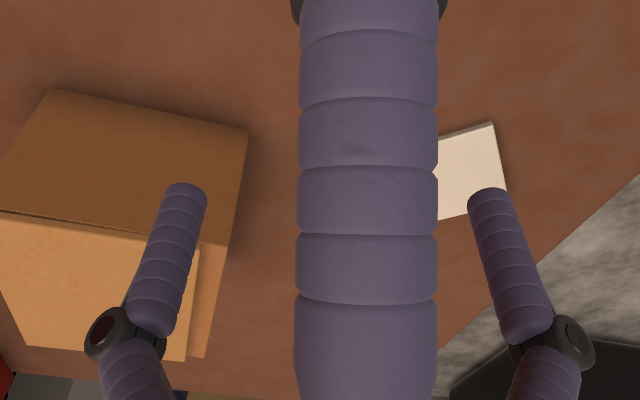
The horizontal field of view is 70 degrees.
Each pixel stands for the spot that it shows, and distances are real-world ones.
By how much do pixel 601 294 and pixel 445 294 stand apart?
2128 millimetres

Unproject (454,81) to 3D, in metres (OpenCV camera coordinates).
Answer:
(0.117, -0.103, 0.400)

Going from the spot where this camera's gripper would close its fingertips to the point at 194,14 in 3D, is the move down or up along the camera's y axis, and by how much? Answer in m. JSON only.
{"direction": "up", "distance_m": 0.125}

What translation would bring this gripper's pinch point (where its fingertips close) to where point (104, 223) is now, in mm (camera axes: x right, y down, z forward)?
(-164, 37, 207)

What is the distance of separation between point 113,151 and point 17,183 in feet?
0.24

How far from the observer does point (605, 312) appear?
2490 millimetres

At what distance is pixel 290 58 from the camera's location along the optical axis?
1.266 feet

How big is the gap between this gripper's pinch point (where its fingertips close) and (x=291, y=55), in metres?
0.28

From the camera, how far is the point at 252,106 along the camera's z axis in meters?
0.42

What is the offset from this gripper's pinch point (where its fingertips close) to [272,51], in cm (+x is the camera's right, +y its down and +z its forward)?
(-4.5, -10.3, 25.2)

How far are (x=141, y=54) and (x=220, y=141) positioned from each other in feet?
0.32

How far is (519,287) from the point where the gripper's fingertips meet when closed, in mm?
64

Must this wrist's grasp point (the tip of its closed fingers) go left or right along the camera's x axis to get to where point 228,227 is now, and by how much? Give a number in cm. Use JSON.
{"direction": "left", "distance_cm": 7.8}

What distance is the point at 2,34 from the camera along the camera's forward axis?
37.4cm

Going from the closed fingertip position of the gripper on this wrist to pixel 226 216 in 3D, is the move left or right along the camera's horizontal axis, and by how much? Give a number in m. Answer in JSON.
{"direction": "left", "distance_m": 0.081}

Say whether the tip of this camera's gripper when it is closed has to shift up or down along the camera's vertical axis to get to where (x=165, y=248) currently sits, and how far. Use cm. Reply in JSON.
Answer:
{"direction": "down", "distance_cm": 3.3}

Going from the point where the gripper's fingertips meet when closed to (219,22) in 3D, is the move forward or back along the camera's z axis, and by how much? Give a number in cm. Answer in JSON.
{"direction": "forward", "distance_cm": 23.4}

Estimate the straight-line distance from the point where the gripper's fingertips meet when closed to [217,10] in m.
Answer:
0.27

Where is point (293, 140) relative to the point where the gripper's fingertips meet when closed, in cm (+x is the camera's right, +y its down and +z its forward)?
(-3.2, -3.9, 32.4)

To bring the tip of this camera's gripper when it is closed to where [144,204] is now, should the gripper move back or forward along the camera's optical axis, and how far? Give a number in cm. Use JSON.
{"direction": "forward", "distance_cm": 22.7}
